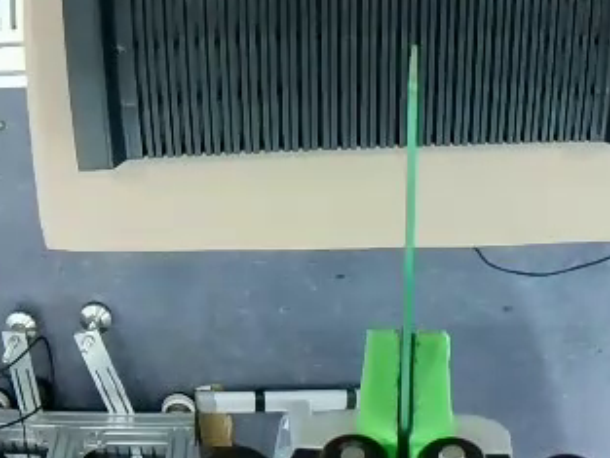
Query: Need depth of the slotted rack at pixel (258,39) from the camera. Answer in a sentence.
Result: From where the picture was taken, the slotted rack at pixel (258,39) is about 0.528 m away.
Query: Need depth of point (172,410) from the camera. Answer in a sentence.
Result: From where the picture was taken, point (172,410) is about 1.728 m away.
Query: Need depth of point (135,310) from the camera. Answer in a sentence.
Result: From where the picture was taken, point (135,310) is about 1.656 m away.
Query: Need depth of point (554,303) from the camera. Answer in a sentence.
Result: From where the picture was taken, point (554,303) is about 1.734 m away.
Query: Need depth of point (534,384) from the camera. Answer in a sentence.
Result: From where the picture was taken, point (534,384) is about 1.840 m away.
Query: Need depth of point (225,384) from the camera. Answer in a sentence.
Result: From where the picture was taken, point (225,384) is about 1.763 m away.
